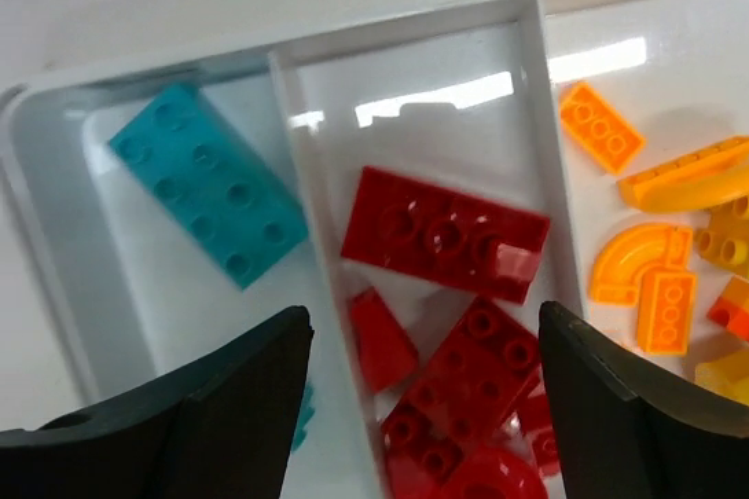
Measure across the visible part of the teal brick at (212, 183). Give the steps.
Physical size ≈ 6.2 cm
Edges: (145, 108), (279, 259)
Size in pixels = √((279 - 145)² + (259 - 108)²) = 202 px
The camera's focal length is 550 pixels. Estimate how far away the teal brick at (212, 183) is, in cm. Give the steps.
Distance = focal length · physical size / size in pixels = 550 · 6.2 / 202 = 16.9 cm
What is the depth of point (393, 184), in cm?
17.5
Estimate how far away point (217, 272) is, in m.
0.200
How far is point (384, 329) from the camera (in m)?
0.191
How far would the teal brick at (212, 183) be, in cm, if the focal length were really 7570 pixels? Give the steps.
Distance = focal length · physical size / size in pixels = 7570 · 6.2 / 202 = 232.3 cm
